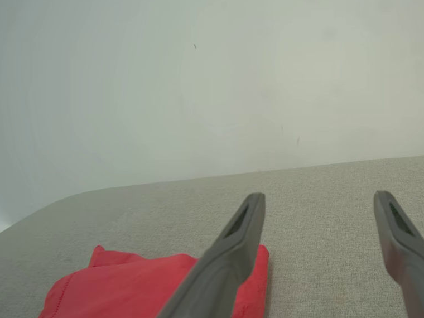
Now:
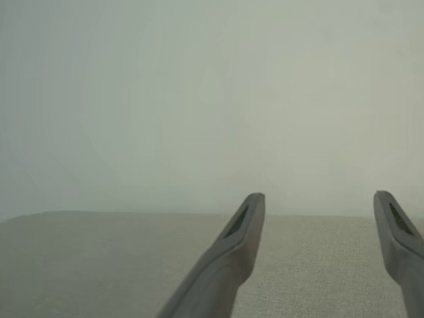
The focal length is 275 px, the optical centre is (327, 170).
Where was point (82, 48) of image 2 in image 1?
[98, 32]
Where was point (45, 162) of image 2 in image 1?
[80, 150]
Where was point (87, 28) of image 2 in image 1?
[100, 11]
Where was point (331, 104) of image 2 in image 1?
[345, 53]
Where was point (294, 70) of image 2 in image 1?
[305, 23]
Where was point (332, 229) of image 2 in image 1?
[362, 168]
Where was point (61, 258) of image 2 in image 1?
[117, 218]
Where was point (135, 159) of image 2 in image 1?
[164, 135]
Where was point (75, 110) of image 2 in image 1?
[101, 94]
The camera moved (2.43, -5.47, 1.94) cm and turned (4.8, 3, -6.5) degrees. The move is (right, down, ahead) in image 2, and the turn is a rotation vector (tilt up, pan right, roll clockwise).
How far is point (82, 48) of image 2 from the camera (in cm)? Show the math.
Same point in image 1: (98, 32)
Lens distortion: too large to triangulate
Depth by eye ≈ 59.0 cm
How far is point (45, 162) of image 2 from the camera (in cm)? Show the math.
Same point in image 1: (80, 150)
Lens distortion: too large to triangulate
Depth by eye ≈ 69.9 cm
